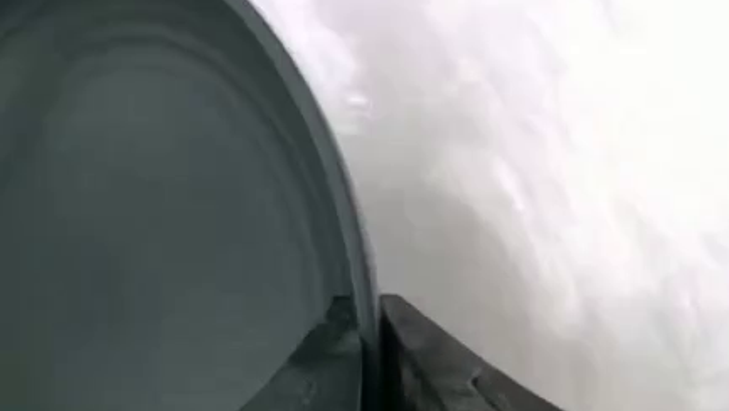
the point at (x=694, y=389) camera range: 152 millimetres
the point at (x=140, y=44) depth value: 145 millimetres
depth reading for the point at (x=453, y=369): 71 millimetres
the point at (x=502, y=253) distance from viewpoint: 178 millimetres
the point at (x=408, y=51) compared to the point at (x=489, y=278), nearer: the point at (x=489, y=278)
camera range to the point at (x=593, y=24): 183 millimetres
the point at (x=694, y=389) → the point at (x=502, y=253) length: 63 millimetres
